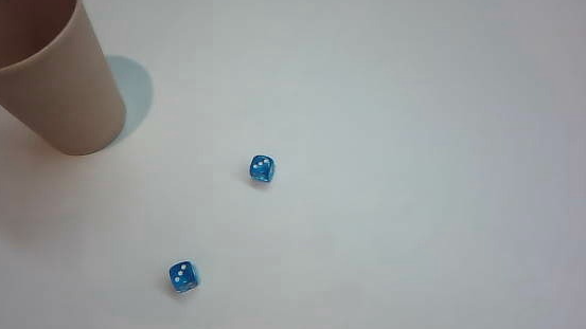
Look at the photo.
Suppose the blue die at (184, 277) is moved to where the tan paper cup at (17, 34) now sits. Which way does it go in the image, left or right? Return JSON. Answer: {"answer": "left"}
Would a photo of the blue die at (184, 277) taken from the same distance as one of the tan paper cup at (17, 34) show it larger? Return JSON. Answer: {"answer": "no"}
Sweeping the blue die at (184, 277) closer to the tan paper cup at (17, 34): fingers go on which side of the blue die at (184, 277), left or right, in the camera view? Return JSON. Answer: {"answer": "right"}
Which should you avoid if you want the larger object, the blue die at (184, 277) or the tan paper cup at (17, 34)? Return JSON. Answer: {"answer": "the blue die"}
